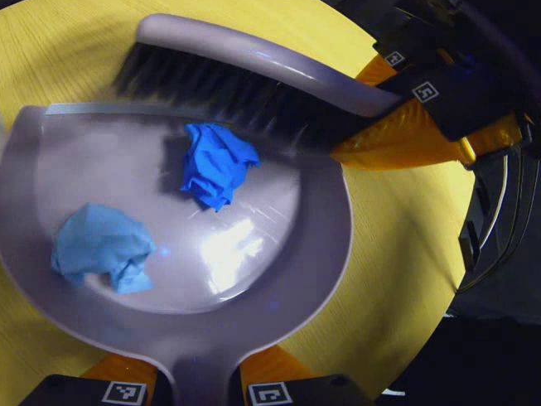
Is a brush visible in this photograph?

Yes, a brush is visible in the photograph.

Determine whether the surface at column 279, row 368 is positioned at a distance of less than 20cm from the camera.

Yep

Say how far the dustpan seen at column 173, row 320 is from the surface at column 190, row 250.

I get 4.5cm.

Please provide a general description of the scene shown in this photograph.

A grey dustpan containing two crumpled pieces of blue material is held above a round, yellow wood-toned surface. A brush with dark bristles rests along the open edge of the dustpan. Orange gripper fingers with black-and-white square markers are visible at the right and at the bottom of the image.

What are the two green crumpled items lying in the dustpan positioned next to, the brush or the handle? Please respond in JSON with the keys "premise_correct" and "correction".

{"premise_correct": false, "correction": "The two crumpled items in the dustpan are not green; one is deep blue and the other is light blue. The deep blue item is nearer to the brush."}

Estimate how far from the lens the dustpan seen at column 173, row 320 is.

Roughly 12.0cm.

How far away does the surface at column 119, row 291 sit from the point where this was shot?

Maybe 10.9cm.

